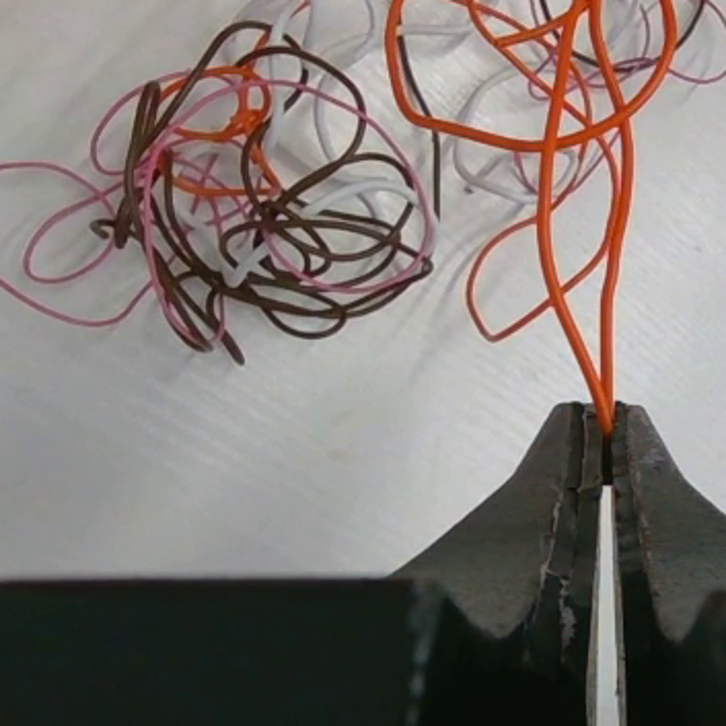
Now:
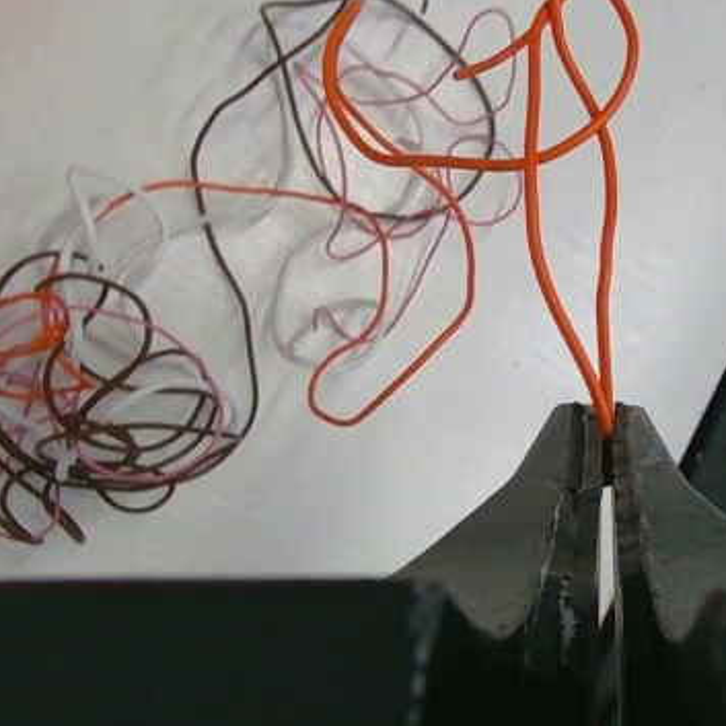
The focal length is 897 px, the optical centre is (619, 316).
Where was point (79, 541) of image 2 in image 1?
[239, 362]
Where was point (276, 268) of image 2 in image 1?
[464, 99]
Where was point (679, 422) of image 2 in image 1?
out of view
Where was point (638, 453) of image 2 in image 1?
on the gripper
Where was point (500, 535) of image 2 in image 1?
on the gripper
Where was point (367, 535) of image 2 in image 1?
[526, 407]
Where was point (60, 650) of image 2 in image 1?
on the gripper
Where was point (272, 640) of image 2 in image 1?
on the gripper
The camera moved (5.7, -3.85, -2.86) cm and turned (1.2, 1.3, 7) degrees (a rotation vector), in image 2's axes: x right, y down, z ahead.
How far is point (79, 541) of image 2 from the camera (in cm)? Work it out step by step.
Same point in image 1: (239, 362)
Lens distortion: too large to triangulate
Depth by eye ≈ 27.3 cm
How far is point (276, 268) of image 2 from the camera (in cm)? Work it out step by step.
Same point in image 1: (464, 99)
Lens distortion: small
Corrected for the turn = (464, 99) rotated by (-1.2, -1.3, -7) degrees = (420, 140)
Parallax in x = 420 - 276 = 144 px
Pixels from centre = 420 - 619 = -199 px
Depth = (focal length * move right - pixels from centre * move ahead) / parallax = (897 * 5.7 - (-199) * (-2.86)) / 144 = (5112.9 - 569.14) / 144 = 4543.76 / 144 = 31.6 cm
